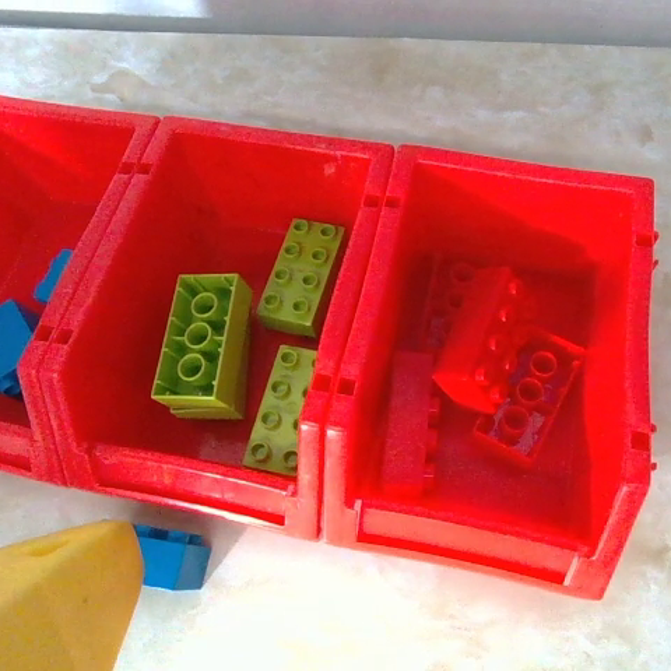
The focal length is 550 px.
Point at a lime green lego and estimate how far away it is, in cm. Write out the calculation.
Position in the image: (301, 283)
Edge pixels: (285, 332), (316, 222)
Apparent size = √((316 − 285)² + (332 − 222)²) = 114 px
Actual size ≈ 6.6 cm
Distance from the camera = focal length × actual size / apparent size = 550 × 6.6 / 114 = 31.8 cm
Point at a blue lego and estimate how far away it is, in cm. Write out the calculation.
Position in the image: (176, 555)
Edge pixels: (164, 587), (173, 531)
Apparent size = √((173 − 164)² + (587 − 531)²) = 57 px
Actual size ≈ 2.3 cm
Distance from the camera = focal length × actual size / apparent size = 550 × 2.3 / 57 = 22.2 cm
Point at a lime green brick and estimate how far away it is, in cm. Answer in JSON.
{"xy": [273, 450], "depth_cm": 26.2}
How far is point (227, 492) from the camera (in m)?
0.240
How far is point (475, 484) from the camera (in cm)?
26.9
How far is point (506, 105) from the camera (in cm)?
37.3
